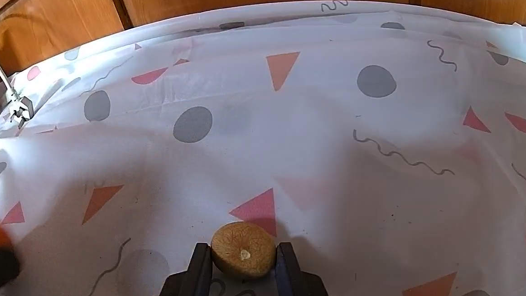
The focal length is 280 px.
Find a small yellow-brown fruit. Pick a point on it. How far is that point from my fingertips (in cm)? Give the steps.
Where the fingertips would meet: at (244, 252), depth ≈ 12.9 cm
Small yellow-brown fruit: at (244, 252), depth ≈ 11.3 cm
Ahead = object depth - fingertip depth = 11.3 - 12.9 = -1.6 cm
Right of the fingertips ≈ 0.0 cm
Down from the fingertips ≈ -0.5 cm
Straight-line distance = sqrt(ahead^2 + right^2 + down^2) = sqrt((-1.6)^2 + 0.0^2 + (-0.5)^2) = 1.7 cm
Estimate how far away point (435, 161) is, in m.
0.140
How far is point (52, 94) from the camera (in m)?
0.307
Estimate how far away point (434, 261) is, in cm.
10.3
